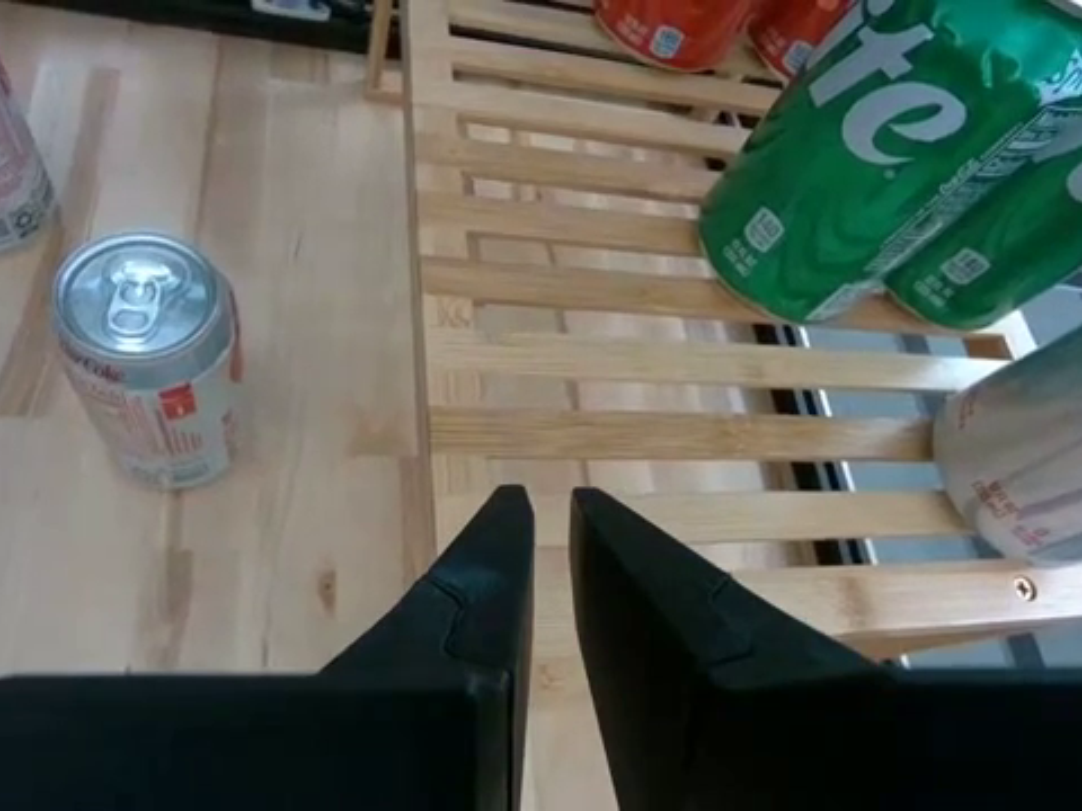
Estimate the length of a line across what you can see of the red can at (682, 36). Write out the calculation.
Physical span ≈ 5.0 cm
Endpoints: (614, 36), (738, 36)
Span in pixels = 738 - 614 = 124 px
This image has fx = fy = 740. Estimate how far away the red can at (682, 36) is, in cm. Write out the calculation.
Distance from the camera = focal length · physical span / span in pixels = 740 · 5.0 / 124 = 29.8 cm
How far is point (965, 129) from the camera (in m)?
0.18
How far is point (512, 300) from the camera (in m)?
0.24
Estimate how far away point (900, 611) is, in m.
0.22
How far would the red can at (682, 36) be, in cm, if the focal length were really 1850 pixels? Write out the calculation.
Distance from the camera = focal length · physical span / span in pixels = 1850 · 5.0 / 124 = 74.6 cm
